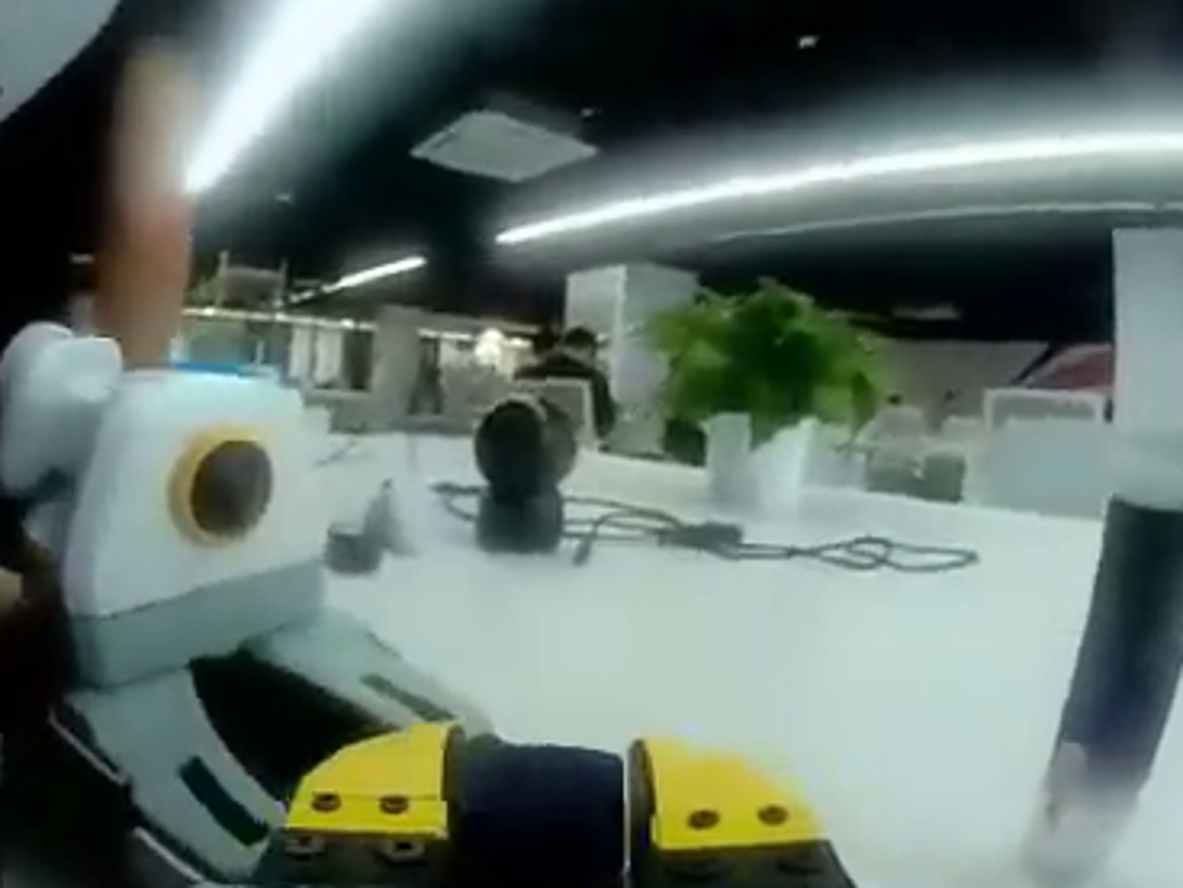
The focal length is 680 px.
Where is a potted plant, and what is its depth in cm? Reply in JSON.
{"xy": [773, 371], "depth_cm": 83.6}
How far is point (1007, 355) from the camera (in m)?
4.149
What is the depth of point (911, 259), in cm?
446.9
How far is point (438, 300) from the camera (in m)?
5.129
